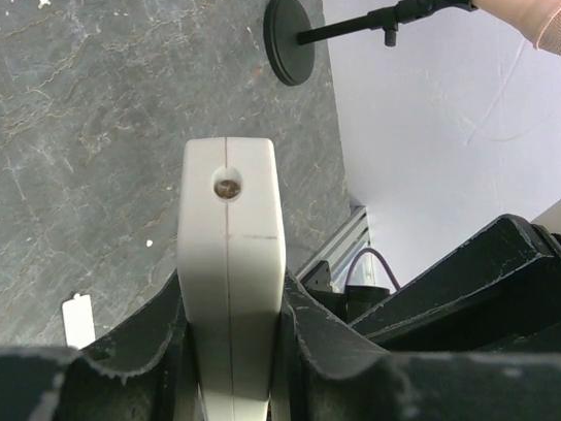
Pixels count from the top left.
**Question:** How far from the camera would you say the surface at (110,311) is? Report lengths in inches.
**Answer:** 13.8 inches

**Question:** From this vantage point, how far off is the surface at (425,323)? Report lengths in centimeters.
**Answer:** 17.4 centimeters

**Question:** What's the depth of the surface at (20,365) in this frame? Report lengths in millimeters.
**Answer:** 32 millimeters

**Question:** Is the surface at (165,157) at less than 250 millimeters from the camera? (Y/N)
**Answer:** N

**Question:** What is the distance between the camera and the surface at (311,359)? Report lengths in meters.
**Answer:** 0.066 meters

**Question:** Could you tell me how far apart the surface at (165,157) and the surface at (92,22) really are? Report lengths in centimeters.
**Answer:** 12.8 centimeters

